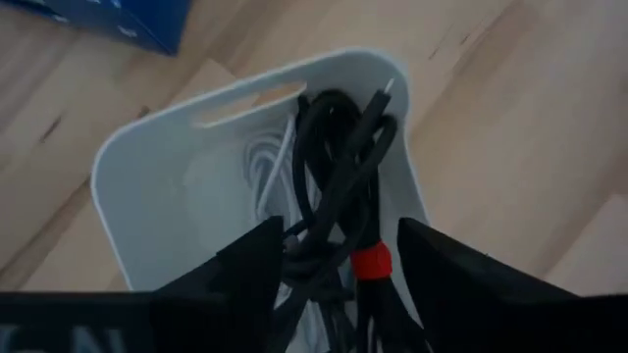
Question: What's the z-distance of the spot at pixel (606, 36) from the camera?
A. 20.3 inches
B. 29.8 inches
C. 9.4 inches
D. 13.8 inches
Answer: C

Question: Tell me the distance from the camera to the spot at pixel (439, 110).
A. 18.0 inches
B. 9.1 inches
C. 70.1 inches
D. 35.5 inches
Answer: B

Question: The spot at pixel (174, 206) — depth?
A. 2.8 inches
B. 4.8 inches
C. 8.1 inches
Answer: C

